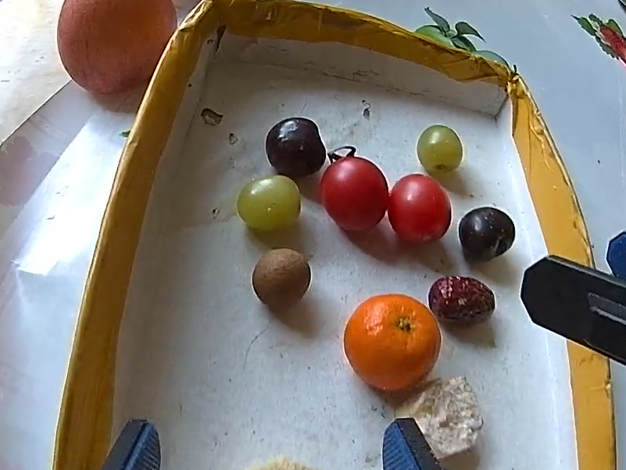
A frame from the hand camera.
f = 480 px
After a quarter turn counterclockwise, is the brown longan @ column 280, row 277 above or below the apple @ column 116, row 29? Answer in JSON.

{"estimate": "above"}

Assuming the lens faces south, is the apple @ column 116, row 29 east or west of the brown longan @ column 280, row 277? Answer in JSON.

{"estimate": "east"}

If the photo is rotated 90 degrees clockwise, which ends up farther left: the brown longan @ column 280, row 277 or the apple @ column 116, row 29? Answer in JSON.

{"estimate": "the brown longan"}

